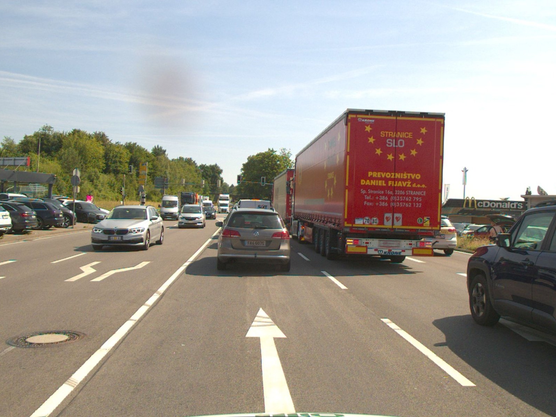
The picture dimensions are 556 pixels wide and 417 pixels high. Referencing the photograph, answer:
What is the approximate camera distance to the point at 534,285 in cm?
638

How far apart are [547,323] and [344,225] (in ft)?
27.9

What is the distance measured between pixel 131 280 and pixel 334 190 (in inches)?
279

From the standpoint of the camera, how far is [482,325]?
24.9 feet

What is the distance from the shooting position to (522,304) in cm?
668

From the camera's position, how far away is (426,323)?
25.4 feet

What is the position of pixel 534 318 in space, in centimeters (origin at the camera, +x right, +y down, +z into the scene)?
(293, 120, 647)

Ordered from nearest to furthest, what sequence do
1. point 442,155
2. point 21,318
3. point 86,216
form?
point 21,318
point 442,155
point 86,216

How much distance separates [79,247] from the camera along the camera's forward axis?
65.2 feet

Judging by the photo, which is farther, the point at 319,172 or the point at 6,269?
the point at 319,172

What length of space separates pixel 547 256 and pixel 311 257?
11.5 metres

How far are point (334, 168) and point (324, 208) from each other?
195 cm

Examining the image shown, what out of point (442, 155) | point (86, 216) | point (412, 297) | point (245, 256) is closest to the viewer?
point (412, 297)

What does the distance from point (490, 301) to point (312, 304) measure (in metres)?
2.63

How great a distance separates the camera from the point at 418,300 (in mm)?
9588

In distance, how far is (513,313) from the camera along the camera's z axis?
7.06 metres

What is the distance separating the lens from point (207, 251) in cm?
1870

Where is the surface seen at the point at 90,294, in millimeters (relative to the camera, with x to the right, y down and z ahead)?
(-3178, 1395, 9488)

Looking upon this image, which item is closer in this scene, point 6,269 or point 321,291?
point 321,291

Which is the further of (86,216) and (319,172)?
(86,216)

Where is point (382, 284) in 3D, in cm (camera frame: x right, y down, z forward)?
(216, 149, 1161)

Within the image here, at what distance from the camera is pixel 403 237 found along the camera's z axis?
1594 cm

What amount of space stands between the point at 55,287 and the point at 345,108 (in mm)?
8184
